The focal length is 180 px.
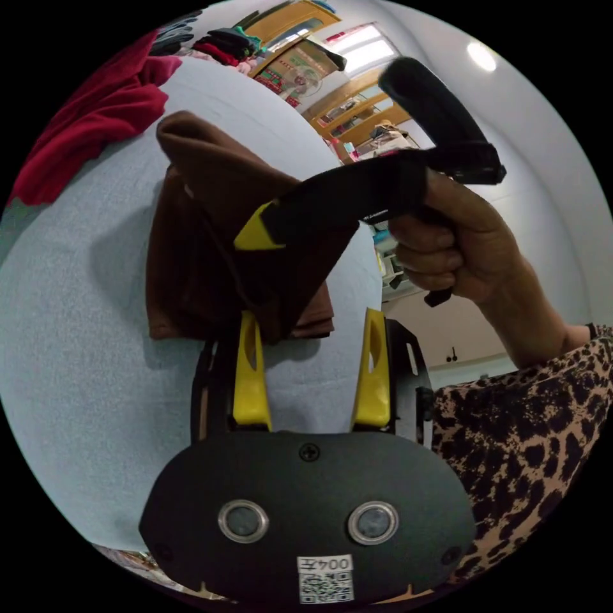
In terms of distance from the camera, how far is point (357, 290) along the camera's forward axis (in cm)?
54.9

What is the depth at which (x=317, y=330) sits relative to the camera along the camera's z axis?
32.5cm

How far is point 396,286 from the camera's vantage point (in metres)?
2.74

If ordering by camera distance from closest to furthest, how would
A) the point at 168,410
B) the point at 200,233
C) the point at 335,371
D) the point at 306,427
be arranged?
1. the point at 168,410
2. the point at 200,233
3. the point at 306,427
4. the point at 335,371

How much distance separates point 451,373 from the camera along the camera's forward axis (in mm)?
2428

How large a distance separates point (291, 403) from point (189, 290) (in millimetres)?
216

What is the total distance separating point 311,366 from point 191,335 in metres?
0.21

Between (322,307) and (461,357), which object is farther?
(461,357)

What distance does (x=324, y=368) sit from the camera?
1.126 ft

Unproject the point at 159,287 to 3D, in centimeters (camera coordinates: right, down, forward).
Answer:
(-15.6, -2.7, 14.8)

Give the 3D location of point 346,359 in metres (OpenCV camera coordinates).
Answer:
(0.088, 0.108, 0.409)

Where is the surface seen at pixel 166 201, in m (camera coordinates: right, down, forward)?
(-0.180, -0.141, 0.157)

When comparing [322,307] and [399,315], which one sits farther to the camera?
[399,315]

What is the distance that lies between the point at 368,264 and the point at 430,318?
8.477 feet

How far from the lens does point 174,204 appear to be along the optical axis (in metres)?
0.17

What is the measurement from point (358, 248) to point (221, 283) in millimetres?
586

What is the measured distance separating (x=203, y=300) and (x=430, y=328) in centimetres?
320.9

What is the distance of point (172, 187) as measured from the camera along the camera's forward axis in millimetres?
159

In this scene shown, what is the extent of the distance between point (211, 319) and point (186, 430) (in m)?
0.13

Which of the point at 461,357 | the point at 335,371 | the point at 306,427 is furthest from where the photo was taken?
the point at 461,357

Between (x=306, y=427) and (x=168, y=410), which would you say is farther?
(x=306, y=427)

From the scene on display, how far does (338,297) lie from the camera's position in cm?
44.4

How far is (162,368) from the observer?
0.15 metres
